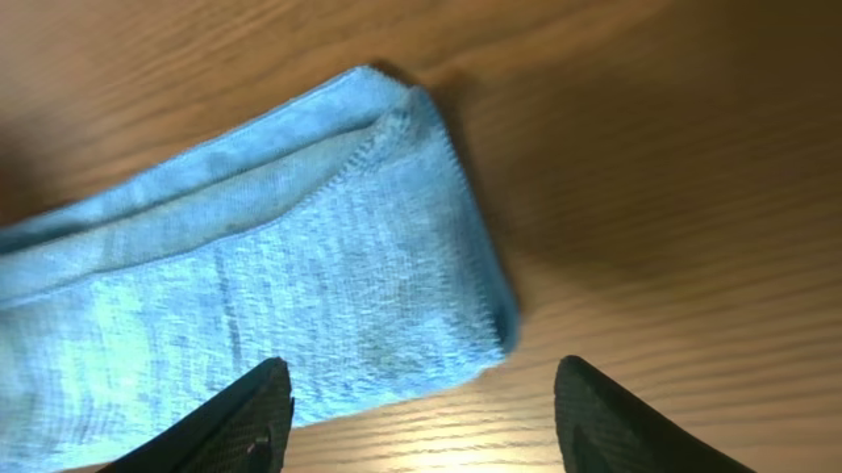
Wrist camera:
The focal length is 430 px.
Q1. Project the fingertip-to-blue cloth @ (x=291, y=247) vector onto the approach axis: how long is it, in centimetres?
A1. Close to 10.0 cm.

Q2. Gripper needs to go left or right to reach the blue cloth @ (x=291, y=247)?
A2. Hmm, left.

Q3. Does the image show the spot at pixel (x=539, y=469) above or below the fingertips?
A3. The spot at pixel (x=539, y=469) appears below the fingertips in the image.

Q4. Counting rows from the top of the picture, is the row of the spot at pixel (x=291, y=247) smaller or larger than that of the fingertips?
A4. The row number is smaller for the spot at pixel (x=291, y=247).

